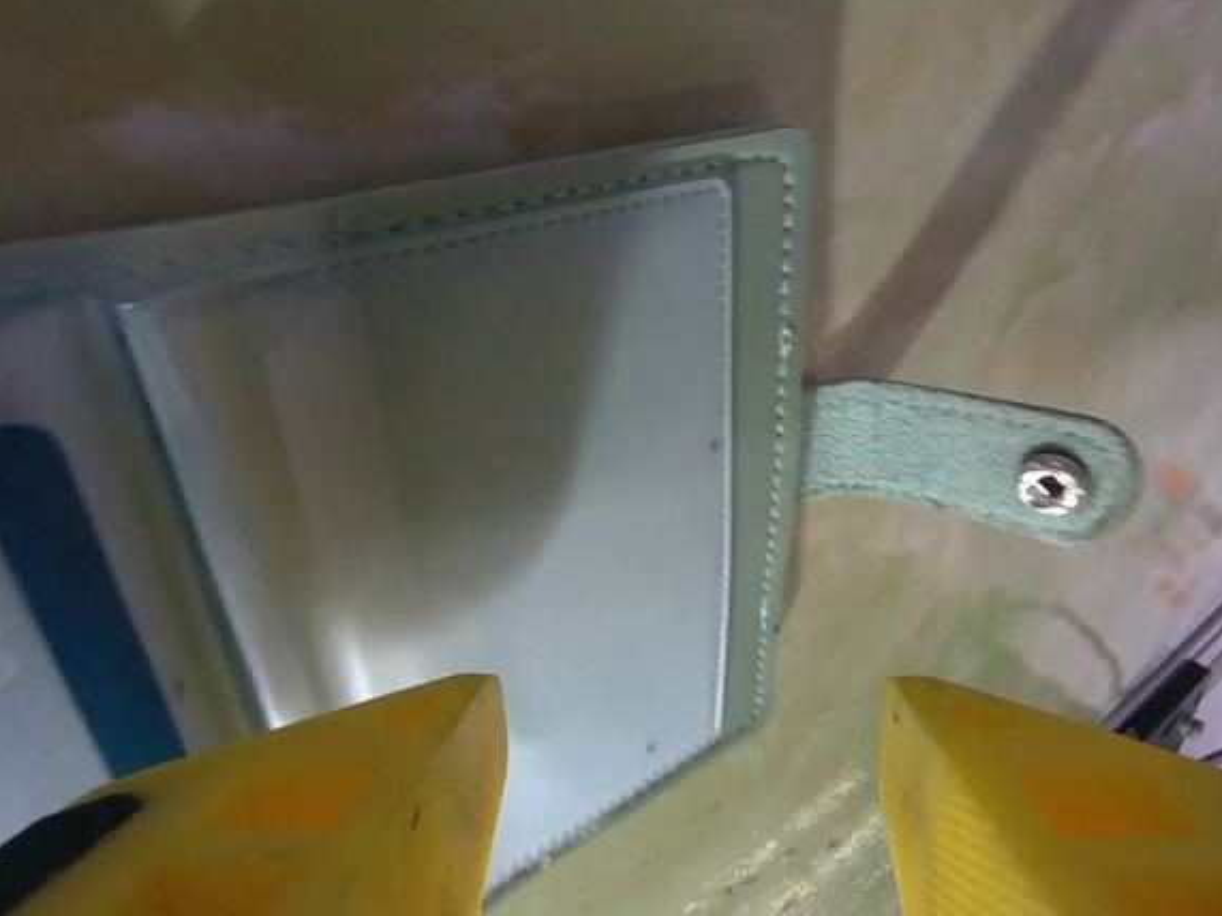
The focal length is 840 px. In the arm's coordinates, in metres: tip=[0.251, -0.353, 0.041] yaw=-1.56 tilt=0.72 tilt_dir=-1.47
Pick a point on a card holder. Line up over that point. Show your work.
Card holder: pixel (531, 467)
Spot straight below the gripper: (599, 589)
Gap right in the image: about -0.009 m
Gap up in the image: about 0.021 m
Image right, in the arm's axes = (cos(yaw), sin(yaw)) = (cos(-1.56), sin(-1.56)) = (0.011, -1.000)
Image up, in the arm's axes = (-sin(yaw), cos(yaw)) = (1.000, 0.011)
Move = gap right * image right + gap up * image up = -0.009 * (0.011, -1.000) + 0.021 * (1.000, 0.011) = (0.021, 0.009) m
New position = tip + move = (0.251, -0.353) + (0.021, 0.009) = (0.272, -0.344) m
Distance to move = sqrt(0.021^2 + 0.009^2) = 0.023 m
Lined up to begin with (within 0.02 m)? 0.023 >= 0.02, so no
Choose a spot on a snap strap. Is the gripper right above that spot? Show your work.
Snap strap: pixel (1002, 467)
Spot straight below the gripper: (599, 589)
Gap right in the image: about 0.059 m
Gap up in the image: about 0.004 m
Image right, in the arm's axes = (cos(yaw), sin(yaw)) = (cos(-1.56), sin(-1.56)) = (0.011, -1.000)
Image up, in the arm's axes = (-sin(yaw), cos(yaw)) = (1.000, 0.011)
Move = gap right * image right + gap up * image up = 0.059 * (0.011, -1.000) + 0.004 * (1.000, 0.011) = (0.005, -0.059) m
New position = tip + move = (0.251, -0.353) + (0.005, -0.059) = (0.256, -0.412) m
Distance to move = sqrt(0.005^2 + (-0.059)^2) = 0.059 m
Lined up (within 0.02 m)? 0.059 >= 0.02, so no
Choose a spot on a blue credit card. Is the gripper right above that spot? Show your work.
Blue credit card: pixel (71, 617)
Spot straight below the gripper: (599, 589)
Gap right in the image: about -0.052 m
Gap up in the image: about 0.025 m, after correcting for the viewing angle (in raw pixels, the point is below the landing spot)
Image right, in the arm's axes = (cos(yaw), sin(yaw)) = (cos(-1.56), sin(-1.56)) = (0.011, -1.000)
Image up, in the arm's axes = (-sin(yaw), cos(yaw)) = (1.000, 0.011)
Move = gap right * image right + gap up * image up = -0.052 * (0.011, -1.000) + 0.025 * (1.000, 0.011) = (0.024, 0.052) m
New position = tip + move = (0.251, -0.353) + (0.024, 0.052) = (0.275, -0.301) m
Distance to move = sqrt(0.024^2 + 0.052^2) = 0.057 m
Lined up (within 0.02 m)? 0.057 >= 0.02, so no
